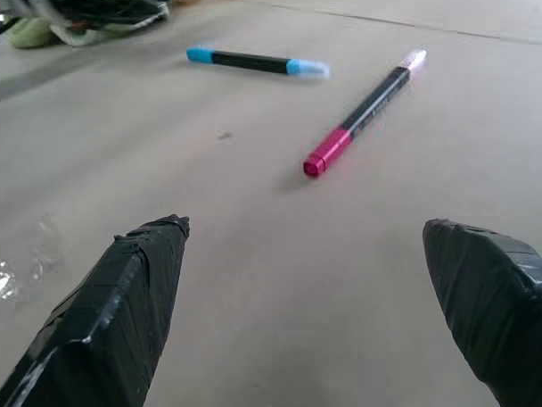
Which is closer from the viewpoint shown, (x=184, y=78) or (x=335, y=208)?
(x=335, y=208)

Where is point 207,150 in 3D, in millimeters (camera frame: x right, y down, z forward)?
(-38, -31, 207)

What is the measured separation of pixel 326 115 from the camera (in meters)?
0.21

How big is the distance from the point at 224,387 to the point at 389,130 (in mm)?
150

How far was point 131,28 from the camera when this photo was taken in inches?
16.48

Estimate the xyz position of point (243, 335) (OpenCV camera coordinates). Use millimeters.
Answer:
(-9, 44, 117)

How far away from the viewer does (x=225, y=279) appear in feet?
0.44

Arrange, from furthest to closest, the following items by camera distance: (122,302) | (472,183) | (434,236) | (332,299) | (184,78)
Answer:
(184,78)
(472,183)
(332,299)
(434,236)
(122,302)

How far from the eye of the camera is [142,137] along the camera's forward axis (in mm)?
231

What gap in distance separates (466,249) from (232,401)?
75 mm

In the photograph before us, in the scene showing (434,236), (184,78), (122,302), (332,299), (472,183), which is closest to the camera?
(122,302)

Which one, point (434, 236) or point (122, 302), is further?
point (434, 236)

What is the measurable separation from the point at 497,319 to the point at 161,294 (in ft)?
0.23

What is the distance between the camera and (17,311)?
0.14 m

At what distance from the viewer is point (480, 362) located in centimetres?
7.3

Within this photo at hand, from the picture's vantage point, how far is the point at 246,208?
0.546ft

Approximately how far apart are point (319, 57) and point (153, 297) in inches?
9.93

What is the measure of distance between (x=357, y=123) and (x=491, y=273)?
0.14 m

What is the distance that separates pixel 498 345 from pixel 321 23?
1.106 feet

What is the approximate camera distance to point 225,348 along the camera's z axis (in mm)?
113

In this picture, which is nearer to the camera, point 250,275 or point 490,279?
point 490,279

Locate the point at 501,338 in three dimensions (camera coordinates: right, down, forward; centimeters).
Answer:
(4.4, 2.6, 6.7)

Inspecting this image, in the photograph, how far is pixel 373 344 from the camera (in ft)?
0.34
